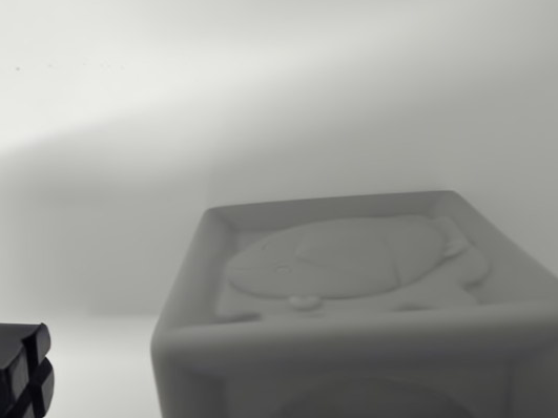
Q: Can you tell me whether point (x=220, y=398) or point (x=160, y=8) is closer to the camera?
A: Point (x=220, y=398)
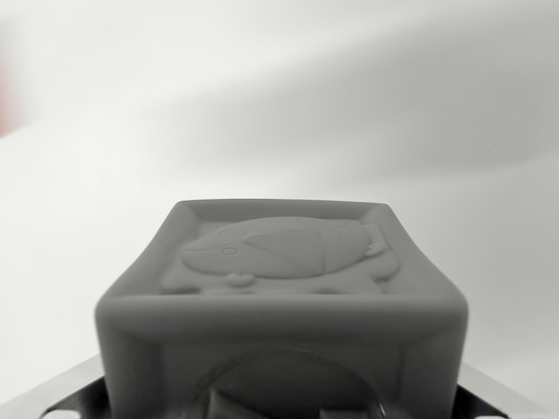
Q: Can you tell me whether point (x=353, y=317) or point (x=523, y=31) is closer to the camera?
A: Point (x=353, y=317)
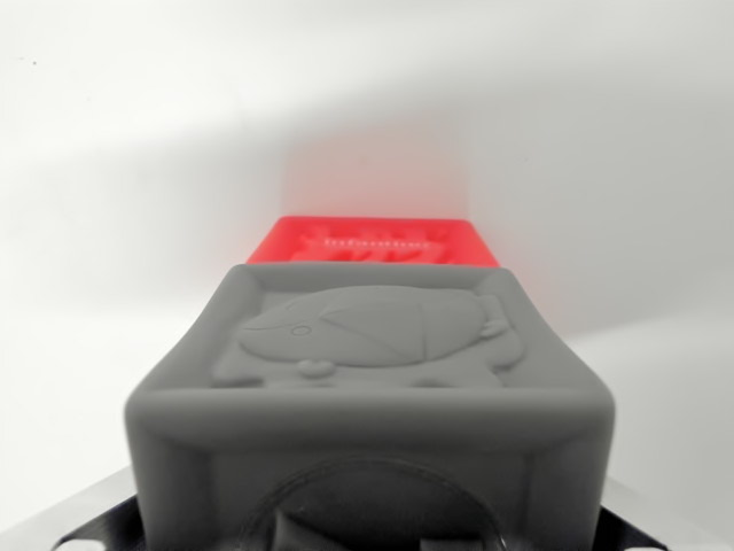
Q: Can you tell me whether point (x=319, y=47) or point (x=323, y=455) is closer to the camera?
A: Point (x=323, y=455)
